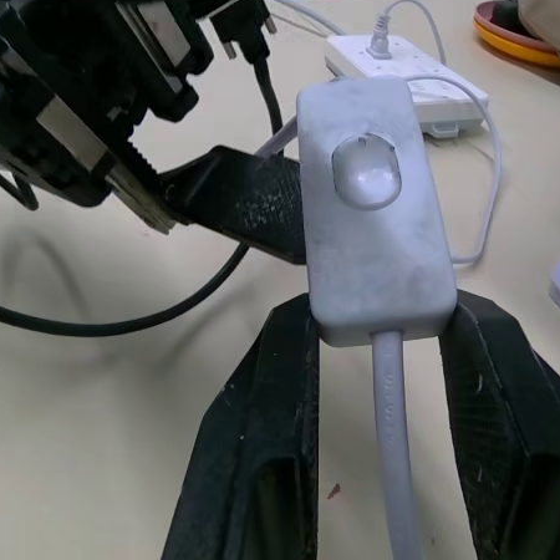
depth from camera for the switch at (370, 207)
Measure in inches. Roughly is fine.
4
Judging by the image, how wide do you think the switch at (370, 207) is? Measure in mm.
26
